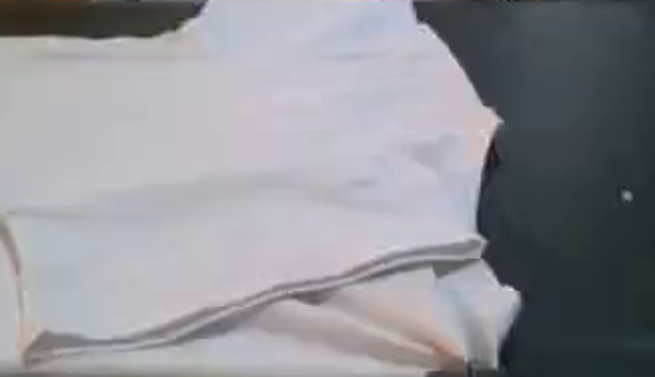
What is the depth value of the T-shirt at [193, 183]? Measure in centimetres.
35.5
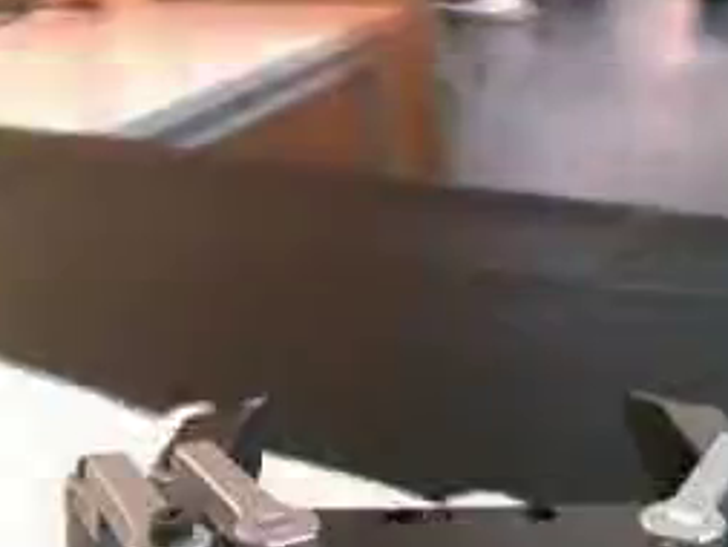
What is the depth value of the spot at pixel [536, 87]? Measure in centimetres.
382.7
